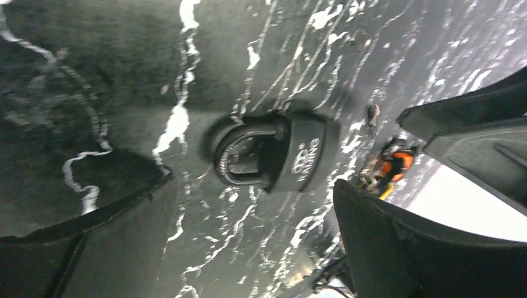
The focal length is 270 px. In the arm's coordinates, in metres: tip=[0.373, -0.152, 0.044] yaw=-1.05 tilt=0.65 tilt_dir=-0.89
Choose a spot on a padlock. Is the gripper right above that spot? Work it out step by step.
Padlock: at (297, 136)
Spot straight below the gripper: (234, 161)
Offset right in the image ≈ 0.036 m
Offset up in the image ≈ 0.012 m
Image right, in the arm's axes = (cos(yaw), sin(yaw)) = (cos(-1.05), sin(-1.05)) = (0.498, -0.867)
Image up, in the arm's axes = (-sin(yaw), cos(yaw)) = (0.867, 0.498)
Move = offset right · image right + offset up · image up = 0.036 · (0.498, -0.867) + 0.012 · (0.867, 0.498) = (0.028, -0.025) m
Target = tip + move = (0.373, -0.152) + (0.028, -0.025) = (0.401, -0.177) m
Length of the move = √(0.028² + (-0.025)²) = 0.038 m
Lined up (within 0.02 m)? 0.038 ≥ 0.02, so no
